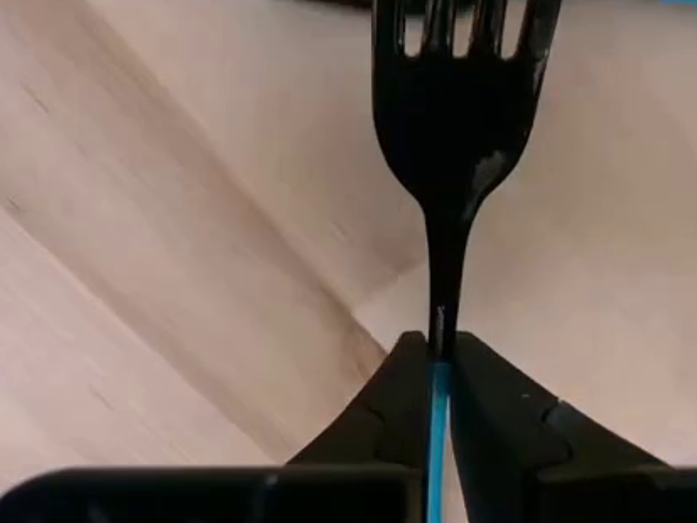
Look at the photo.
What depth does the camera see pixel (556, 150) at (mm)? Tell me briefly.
Looks like 96 millimetres.
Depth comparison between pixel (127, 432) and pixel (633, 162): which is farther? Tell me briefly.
Pixel (127, 432) is further.
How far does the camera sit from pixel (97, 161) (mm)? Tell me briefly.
115 millimetres or so.
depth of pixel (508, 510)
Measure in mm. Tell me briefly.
It's about 69 millimetres away.
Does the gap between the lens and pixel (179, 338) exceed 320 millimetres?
Nope
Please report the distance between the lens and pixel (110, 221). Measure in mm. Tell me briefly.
Roughly 120 millimetres from the viewpoint.
